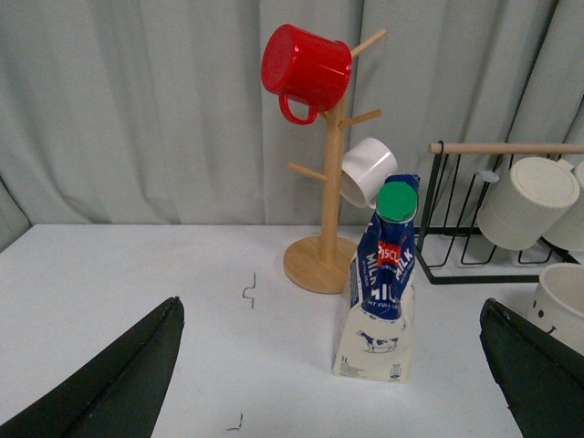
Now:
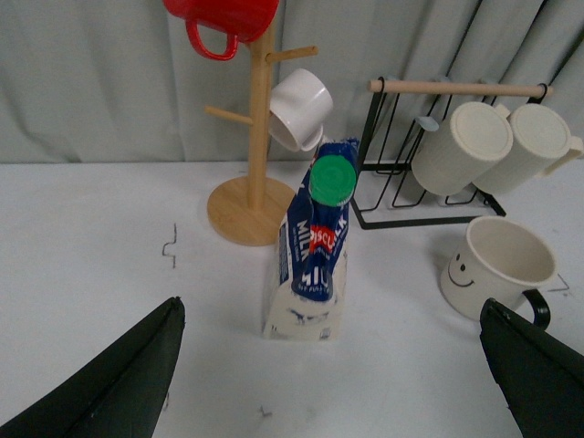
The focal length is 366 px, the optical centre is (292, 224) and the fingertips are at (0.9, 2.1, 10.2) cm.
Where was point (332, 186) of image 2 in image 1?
[397, 205]
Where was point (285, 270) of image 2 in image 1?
[355, 295]
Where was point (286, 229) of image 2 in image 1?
[356, 262]
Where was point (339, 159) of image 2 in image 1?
[402, 184]
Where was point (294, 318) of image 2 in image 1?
[364, 342]
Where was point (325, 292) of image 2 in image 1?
[393, 308]
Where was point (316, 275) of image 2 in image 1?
[384, 291]
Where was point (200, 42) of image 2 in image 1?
[288, 111]
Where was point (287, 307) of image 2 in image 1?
[357, 330]
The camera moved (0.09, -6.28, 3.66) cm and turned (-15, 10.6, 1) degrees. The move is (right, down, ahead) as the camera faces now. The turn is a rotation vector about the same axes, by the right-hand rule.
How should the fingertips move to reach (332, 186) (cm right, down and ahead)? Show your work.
Same point in image 1: (397, 205)
Lens distortion: small
Corrected for the turn = (397, 205) rotated by (15, -10.6, -1) degrees = (328, 106)
Parallax in y = 106 − 186 = -80 px
Pixels from centre = 106 − 224 = -118 px
Depth = (focal length × move down − pixels from centre × move ahead) / parallax = (366 × (-6.28) − (-118) × 3.66) / (-80) = (-2298.48 − (-431.88)) / (-80) = -1866.6 / (-80) = 23.3 cm
Right of the camera = (x − centre x) × depth / focal length = (332 − 292) × 23.3 / 366 = 2.5 cm
Down from the camera = (y − centre y) × depth / focal length = (186 − 224) × 23.3 / 366 = -2.4 cm
Offset = (right, down, depth) − fingertips = (2.5, -2.4, 23.3) − (0.9, 2.1, 10.2) = (1.6, -4.5, 13.1) cm
Between the fingers? no
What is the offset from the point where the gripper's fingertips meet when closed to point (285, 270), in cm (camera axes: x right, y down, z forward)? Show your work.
Same point in image 1: (355, 295)
Lens distortion: small
Corrected for the turn = (355, 295) rotated by (15, -10.6, -1) degrees = (286, 197)
Parallax in y = 197 − 270 = -73 px
Pixels from centre = 197 − 224 = -27 px
Depth = (focal length × move down − pixels from centre × move ahead) / parallax = (366 × (-6.28) − (-27) × 3.66) / (-73) = (-2298.48 − (-98.82)) / (-73) = -2199.66 / (-73) = 30.1 cm
Right of the camera = (x − centre x) × depth / focal length = (285 − 292) × 30.1 / 366 = -0.6 cm
Down from the camera = (y − centre y) × depth / focal length = (270 − 224) × 30.1 / 366 = 3.8 cm
Offset = (right, down, depth) − fingertips = (-0.6, 3.8, 30.1) − (0.9, 2.1, 10.2) = (-1.5, 1.7, 19.9) cm
Between the fingers? no
